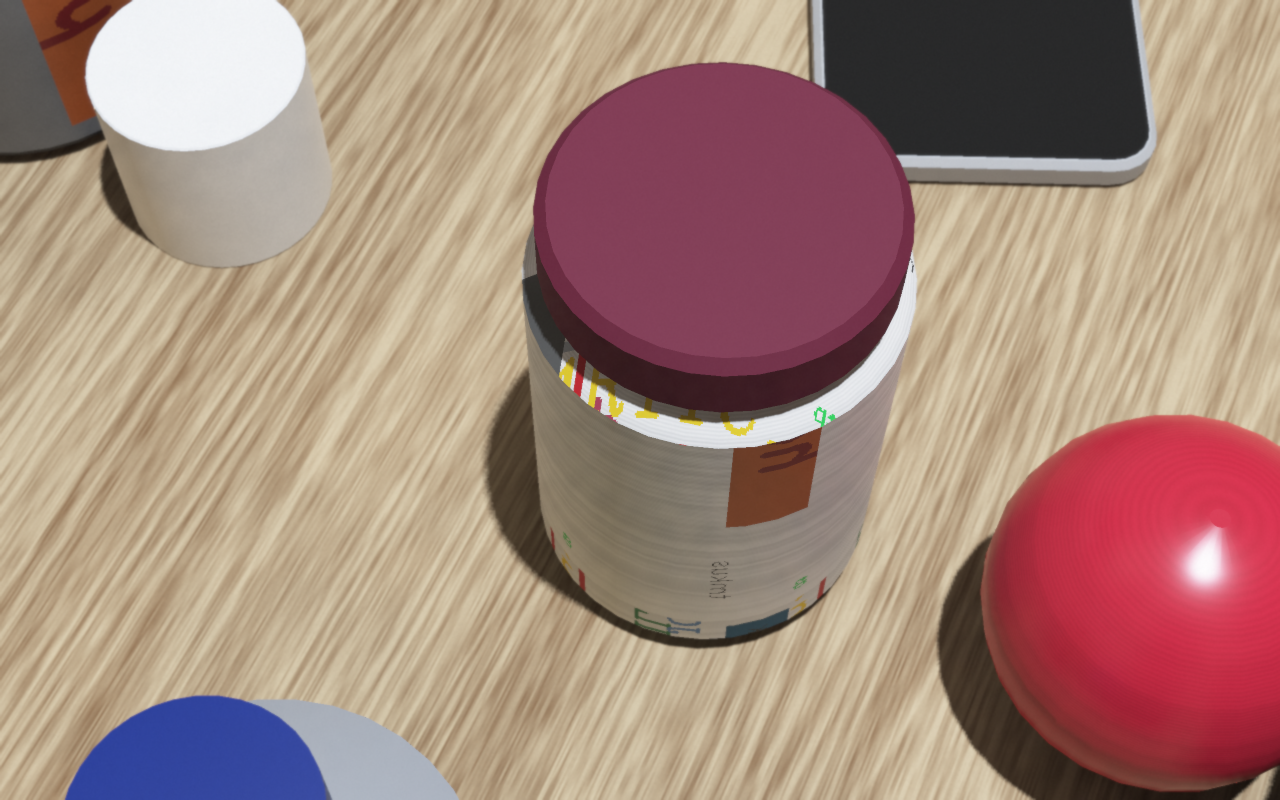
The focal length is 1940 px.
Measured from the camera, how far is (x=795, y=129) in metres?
0.311

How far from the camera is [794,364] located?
0.292 m

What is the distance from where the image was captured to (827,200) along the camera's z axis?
0.304 metres

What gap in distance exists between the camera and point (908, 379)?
408 mm

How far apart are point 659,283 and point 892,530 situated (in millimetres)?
114

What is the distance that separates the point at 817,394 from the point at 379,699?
118 mm

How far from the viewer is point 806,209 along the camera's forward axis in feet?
0.996

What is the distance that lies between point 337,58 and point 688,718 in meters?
0.179

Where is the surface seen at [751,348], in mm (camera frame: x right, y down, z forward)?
(17, -8, 291)

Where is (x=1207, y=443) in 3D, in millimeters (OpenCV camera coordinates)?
(96, 7, 329)

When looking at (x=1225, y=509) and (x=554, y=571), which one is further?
(x=554, y=571)

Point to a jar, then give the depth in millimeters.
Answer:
(714,342), 291 millimeters

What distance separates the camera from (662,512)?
1.076ft

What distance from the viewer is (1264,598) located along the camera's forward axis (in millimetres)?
314

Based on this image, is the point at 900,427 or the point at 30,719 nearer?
the point at 30,719

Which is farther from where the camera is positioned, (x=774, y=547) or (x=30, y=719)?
(x=30, y=719)

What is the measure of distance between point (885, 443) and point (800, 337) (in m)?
0.113

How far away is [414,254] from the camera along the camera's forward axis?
0.423 m
